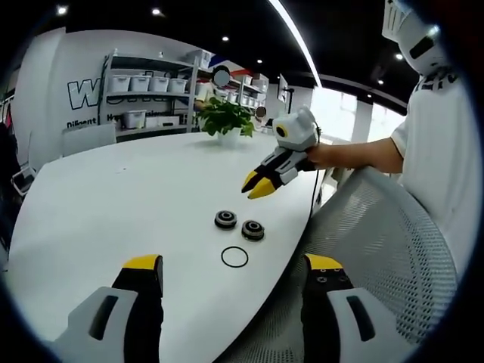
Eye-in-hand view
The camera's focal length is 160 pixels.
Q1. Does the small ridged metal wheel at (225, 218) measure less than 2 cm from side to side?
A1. No.

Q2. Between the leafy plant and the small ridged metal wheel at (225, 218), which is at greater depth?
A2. The leafy plant.

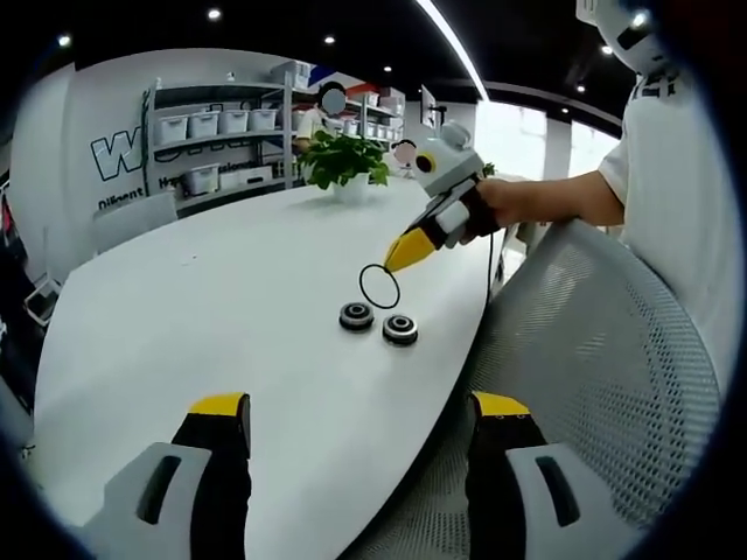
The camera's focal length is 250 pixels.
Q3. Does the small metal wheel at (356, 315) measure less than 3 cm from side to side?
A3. No.

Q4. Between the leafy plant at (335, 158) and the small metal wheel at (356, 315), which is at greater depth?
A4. The leafy plant.

